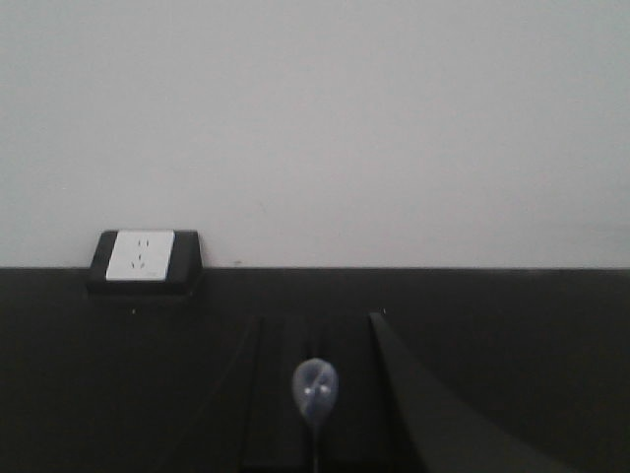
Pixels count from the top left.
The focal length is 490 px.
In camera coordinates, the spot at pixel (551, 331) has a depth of 612 millimeters.
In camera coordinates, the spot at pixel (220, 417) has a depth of 83 millimeters.
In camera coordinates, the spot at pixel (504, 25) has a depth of 634 millimeters.
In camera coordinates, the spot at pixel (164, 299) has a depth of 686 millimeters.
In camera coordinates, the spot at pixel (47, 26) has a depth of 645 millimeters.
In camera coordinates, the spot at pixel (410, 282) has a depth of 724 millimeters.
